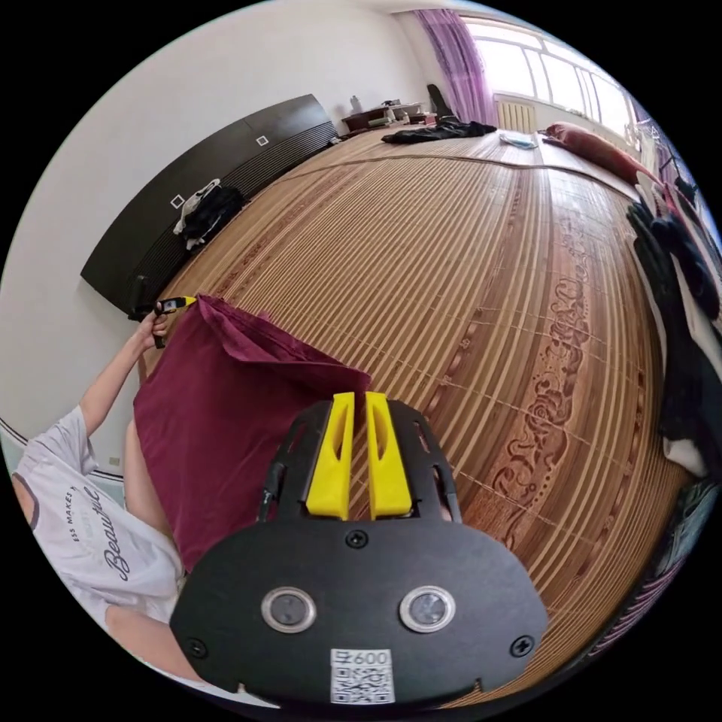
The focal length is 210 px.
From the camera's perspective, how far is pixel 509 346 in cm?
17.1

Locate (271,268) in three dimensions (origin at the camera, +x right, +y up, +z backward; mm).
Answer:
(-187, 215, -396)

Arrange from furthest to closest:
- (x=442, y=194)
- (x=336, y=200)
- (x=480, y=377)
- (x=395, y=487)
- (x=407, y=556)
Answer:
1. (x=336, y=200)
2. (x=442, y=194)
3. (x=480, y=377)
4. (x=395, y=487)
5. (x=407, y=556)

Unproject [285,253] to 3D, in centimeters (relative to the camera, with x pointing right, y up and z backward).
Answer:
(-16.0, 25.1, -40.1)

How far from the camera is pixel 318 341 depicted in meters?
0.266

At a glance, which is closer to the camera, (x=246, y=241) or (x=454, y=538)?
(x=454, y=538)

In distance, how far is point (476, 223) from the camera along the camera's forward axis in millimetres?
259

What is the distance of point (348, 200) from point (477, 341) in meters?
0.472

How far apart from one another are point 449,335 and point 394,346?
0.059 m

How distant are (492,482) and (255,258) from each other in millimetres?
610

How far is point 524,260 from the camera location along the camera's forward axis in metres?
0.199

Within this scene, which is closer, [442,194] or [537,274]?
[537,274]

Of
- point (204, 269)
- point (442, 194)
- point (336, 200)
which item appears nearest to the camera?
point (442, 194)

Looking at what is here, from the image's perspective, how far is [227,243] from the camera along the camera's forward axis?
63.4cm

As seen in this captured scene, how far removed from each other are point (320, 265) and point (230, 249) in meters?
0.511

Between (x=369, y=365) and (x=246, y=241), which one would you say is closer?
(x=369, y=365)

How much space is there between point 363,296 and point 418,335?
9.7 centimetres

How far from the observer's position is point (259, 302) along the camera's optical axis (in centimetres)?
35.6

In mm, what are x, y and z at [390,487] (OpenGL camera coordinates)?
(11, -39, -64)

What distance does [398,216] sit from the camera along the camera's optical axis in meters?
0.326

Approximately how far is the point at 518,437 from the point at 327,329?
0.777 ft

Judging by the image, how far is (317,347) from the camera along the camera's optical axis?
261 mm

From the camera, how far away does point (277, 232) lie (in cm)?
47.5
